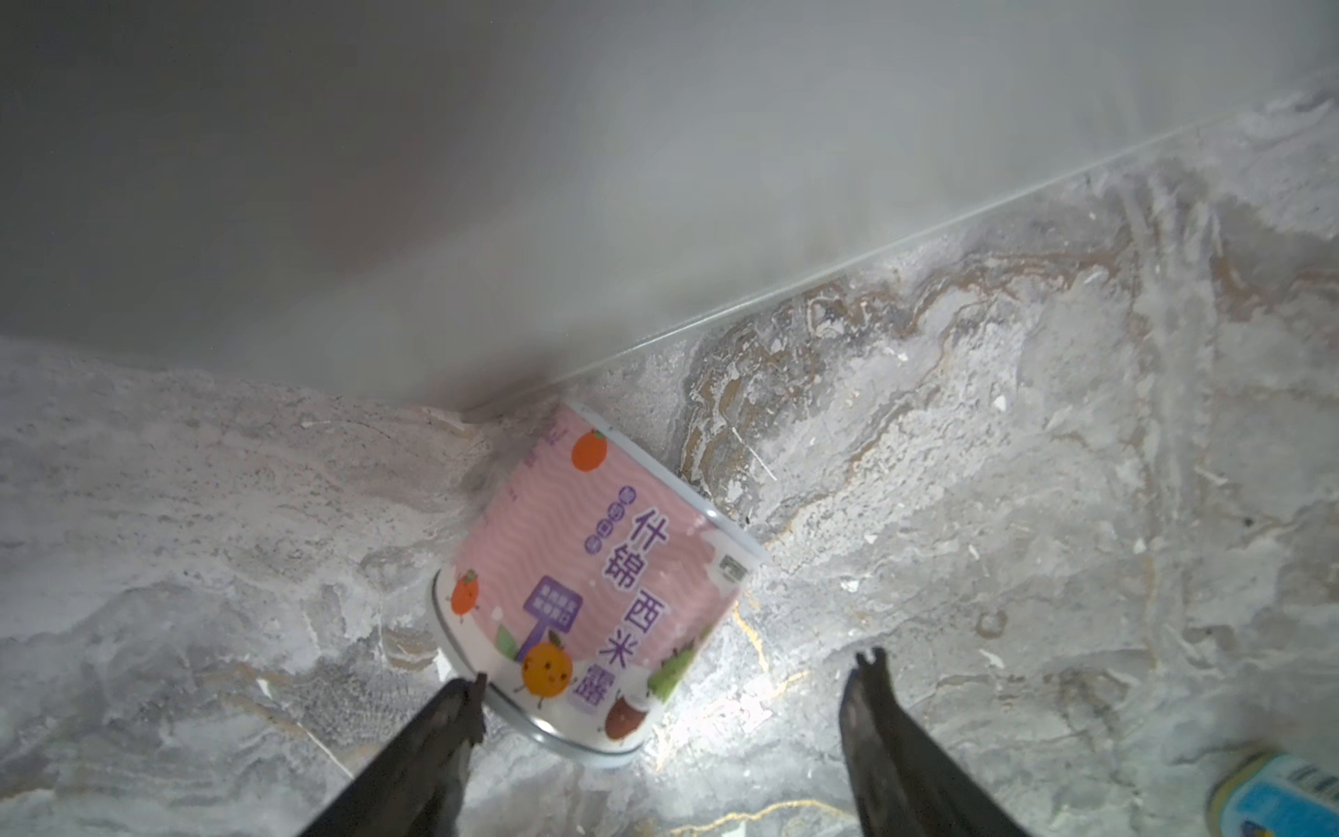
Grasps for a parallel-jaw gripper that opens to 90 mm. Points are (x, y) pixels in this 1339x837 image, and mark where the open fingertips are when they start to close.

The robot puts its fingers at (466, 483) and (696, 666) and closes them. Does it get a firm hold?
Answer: Yes

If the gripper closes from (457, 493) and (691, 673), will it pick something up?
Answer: Yes

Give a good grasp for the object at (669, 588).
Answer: [[471, 469], [705, 656]]

